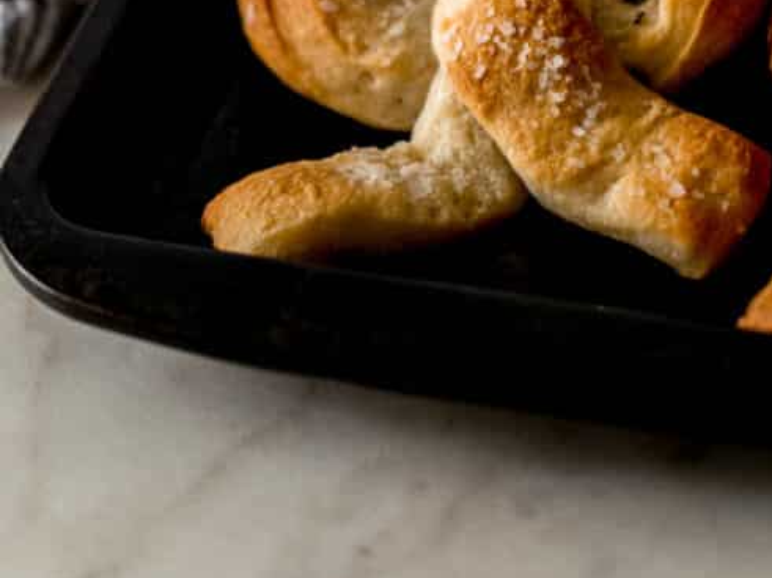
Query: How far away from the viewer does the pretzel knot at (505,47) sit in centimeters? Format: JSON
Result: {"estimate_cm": 55.0}
